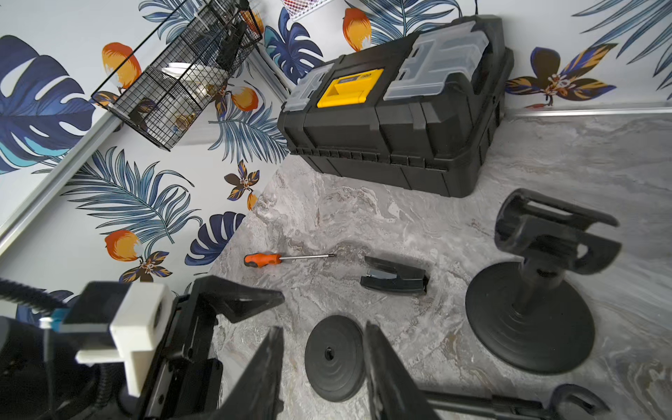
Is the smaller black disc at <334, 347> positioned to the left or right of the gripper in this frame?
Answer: right
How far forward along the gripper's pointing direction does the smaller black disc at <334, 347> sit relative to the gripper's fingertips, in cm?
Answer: 17.5
